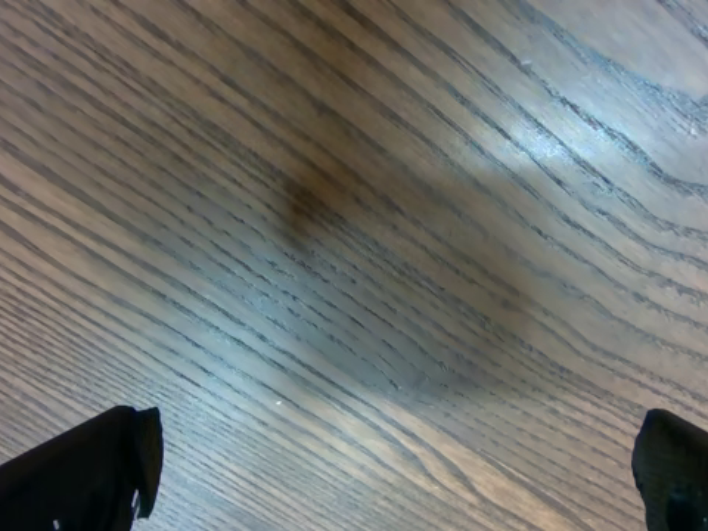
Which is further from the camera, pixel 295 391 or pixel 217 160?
pixel 295 391

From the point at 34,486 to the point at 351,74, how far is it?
0.335 ft

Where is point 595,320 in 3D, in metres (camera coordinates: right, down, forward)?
(0.069, 0.016, 0.133)

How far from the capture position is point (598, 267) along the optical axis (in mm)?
128

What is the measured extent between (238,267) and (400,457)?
81mm

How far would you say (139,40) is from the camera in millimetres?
121

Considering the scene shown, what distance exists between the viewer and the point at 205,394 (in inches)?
6.16

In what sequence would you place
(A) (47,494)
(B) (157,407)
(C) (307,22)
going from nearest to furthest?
(A) (47,494) < (C) (307,22) < (B) (157,407)

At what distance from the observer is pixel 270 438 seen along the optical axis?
16.0 cm

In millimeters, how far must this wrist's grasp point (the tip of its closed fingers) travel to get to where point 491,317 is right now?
58

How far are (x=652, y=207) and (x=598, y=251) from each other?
17 millimetres

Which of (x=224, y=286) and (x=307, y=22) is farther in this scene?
(x=224, y=286)

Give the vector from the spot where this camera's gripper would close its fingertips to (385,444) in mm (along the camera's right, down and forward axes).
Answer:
(6, 24, 61)

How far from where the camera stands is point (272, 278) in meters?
0.139

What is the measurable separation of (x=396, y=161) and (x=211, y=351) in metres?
0.081

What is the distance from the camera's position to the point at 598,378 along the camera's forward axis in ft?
0.456

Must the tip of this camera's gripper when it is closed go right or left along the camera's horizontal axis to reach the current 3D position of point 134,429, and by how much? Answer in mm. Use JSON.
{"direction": "left", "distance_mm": 46}

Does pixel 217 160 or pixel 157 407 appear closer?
pixel 217 160

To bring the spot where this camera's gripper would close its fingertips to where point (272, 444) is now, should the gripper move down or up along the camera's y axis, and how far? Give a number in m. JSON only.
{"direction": "down", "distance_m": 0.026}

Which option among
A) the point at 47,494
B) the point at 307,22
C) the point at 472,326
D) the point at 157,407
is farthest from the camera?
the point at 157,407

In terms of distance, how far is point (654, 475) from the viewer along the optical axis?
85 millimetres

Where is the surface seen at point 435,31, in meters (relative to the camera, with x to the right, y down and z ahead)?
(0.019, -0.055, 0.112)

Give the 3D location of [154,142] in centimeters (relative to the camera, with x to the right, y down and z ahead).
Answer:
(-5.3, -3.3, 12.9)

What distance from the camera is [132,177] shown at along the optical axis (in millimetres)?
134

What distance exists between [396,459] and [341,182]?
0.093 metres

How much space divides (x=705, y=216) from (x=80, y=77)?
0.544ft

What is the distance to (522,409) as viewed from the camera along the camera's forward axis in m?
0.146
